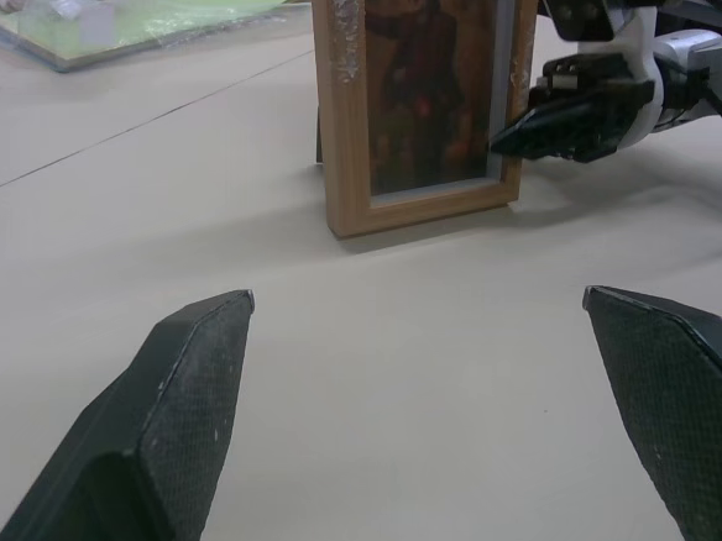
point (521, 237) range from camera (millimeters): 285
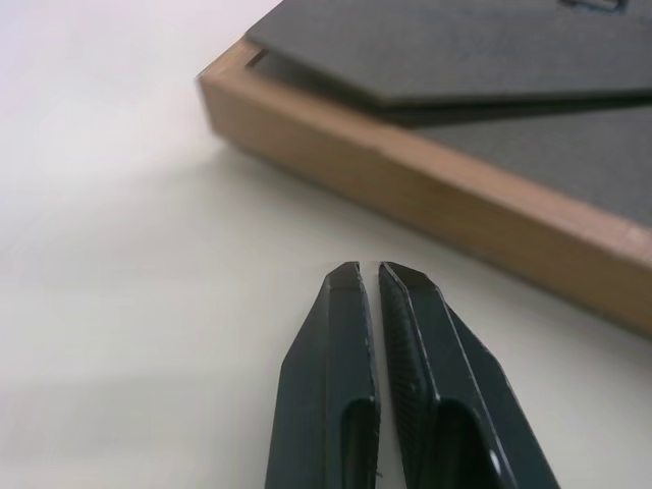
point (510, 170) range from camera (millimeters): 91
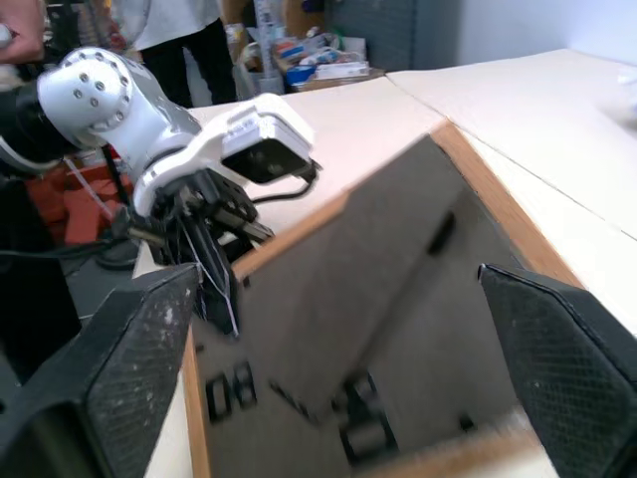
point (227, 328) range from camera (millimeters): 194
